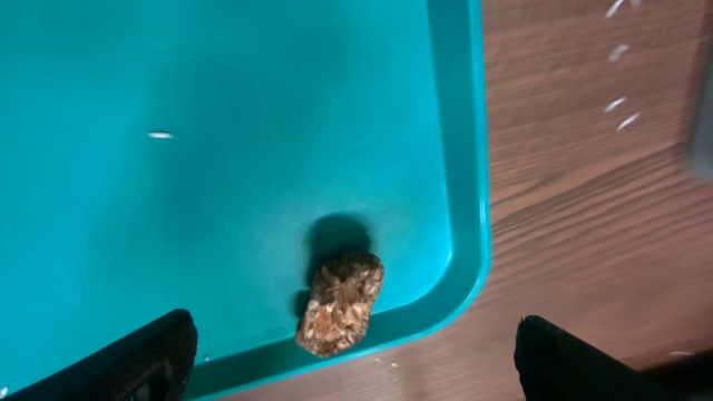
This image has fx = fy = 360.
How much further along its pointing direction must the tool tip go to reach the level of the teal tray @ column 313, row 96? about 83 millimeters
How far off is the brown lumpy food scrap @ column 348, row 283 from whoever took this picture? about 164 millimeters
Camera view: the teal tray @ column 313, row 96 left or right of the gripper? left
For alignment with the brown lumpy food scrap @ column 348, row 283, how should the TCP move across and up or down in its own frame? left by 4 millimeters, then down by 33 millimeters
